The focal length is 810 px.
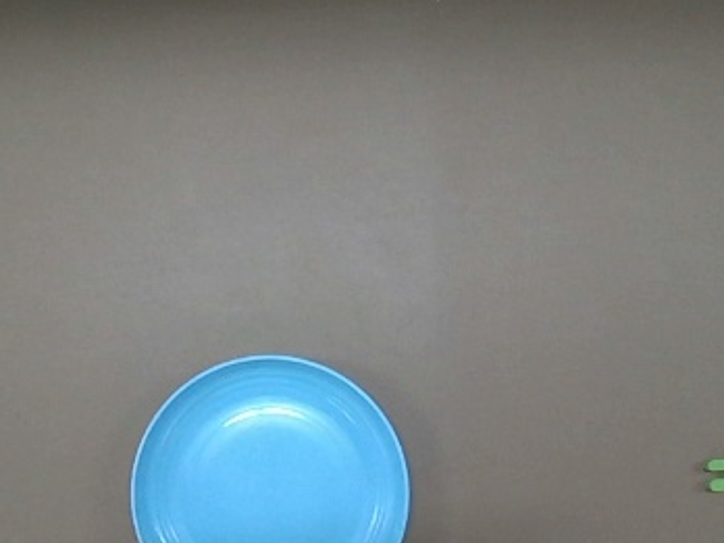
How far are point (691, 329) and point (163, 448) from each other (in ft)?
1.303

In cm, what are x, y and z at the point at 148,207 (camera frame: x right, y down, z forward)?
(-16.0, -4.8, 59.8)

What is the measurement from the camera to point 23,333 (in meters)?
0.578

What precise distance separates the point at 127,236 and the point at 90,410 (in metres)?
0.133

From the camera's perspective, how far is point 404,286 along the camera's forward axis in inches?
23.81

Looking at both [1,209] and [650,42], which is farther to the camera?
[650,42]

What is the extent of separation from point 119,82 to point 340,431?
0.309 metres

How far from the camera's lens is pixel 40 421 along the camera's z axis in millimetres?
571

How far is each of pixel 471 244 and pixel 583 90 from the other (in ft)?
0.469

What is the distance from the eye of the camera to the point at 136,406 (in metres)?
0.578

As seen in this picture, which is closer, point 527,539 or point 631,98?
point 527,539

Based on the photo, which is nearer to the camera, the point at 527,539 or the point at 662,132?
the point at 527,539

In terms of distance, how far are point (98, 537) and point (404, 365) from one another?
10.23 inches

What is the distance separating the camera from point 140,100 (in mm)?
608

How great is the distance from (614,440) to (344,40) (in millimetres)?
358

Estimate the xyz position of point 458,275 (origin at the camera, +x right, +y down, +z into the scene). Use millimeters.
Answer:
(70, 4, 609)

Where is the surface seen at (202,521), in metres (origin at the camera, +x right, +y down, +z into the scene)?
(-0.115, 0.181, 0.564)

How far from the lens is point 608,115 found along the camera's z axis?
2.074 ft

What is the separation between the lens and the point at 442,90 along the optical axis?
62.5 cm

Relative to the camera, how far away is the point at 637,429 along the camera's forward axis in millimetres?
604

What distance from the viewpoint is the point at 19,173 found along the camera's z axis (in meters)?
0.593
